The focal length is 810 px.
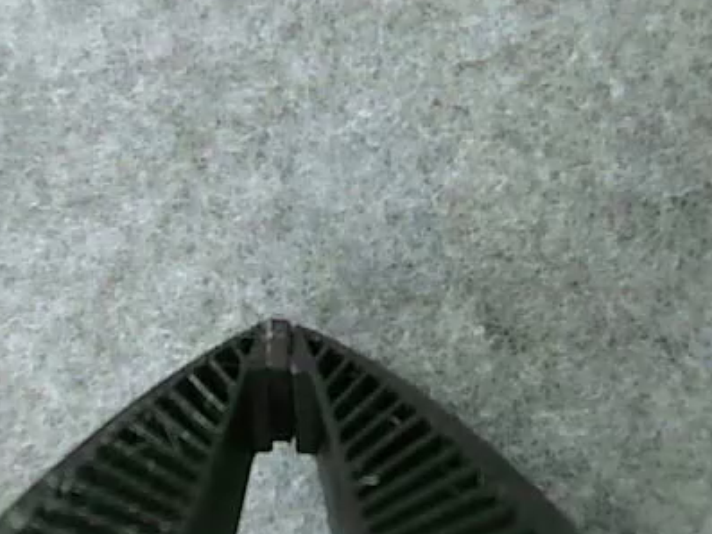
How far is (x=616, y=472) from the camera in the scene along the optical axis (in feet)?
0.413

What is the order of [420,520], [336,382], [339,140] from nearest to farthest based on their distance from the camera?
[420,520] → [336,382] → [339,140]

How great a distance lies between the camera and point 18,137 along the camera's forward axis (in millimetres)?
138

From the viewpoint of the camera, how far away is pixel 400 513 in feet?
0.291

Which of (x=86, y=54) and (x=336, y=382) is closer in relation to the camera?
(x=336, y=382)

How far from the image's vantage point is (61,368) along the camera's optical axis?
0.137m

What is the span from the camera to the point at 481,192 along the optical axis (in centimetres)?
12.8

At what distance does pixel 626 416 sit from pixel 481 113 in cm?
5.1

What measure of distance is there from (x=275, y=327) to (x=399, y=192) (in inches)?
1.14

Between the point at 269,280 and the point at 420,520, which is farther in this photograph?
the point at 269,280

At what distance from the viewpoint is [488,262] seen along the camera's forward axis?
12.8 centimetres

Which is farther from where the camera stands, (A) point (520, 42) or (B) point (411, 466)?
(A) point (520, 42)

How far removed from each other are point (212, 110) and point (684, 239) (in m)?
0.077

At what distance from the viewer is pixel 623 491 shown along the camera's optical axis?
0.126 metres

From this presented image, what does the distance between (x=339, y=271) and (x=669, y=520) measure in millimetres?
61

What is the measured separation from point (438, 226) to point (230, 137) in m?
0.037

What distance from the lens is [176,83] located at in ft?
0.442

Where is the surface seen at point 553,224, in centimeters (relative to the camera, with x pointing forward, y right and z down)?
(12.7, 3.0, -0.7)

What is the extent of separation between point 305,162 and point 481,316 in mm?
37

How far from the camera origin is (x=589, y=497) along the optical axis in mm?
126

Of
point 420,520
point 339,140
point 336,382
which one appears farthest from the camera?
point 339,140

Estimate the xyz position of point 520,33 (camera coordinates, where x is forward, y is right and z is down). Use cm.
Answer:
(12.8, 2.6, -3.7)

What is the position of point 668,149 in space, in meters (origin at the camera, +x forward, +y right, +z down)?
(0.125, 0.047, -0.018)
